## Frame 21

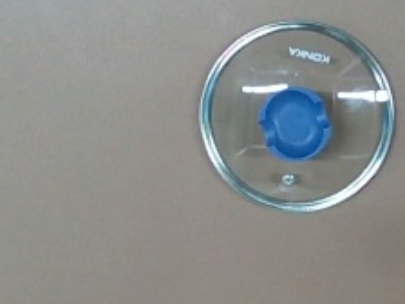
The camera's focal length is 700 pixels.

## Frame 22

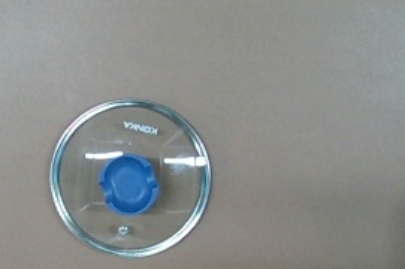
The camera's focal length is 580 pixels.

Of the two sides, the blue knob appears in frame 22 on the left.
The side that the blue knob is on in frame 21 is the right.
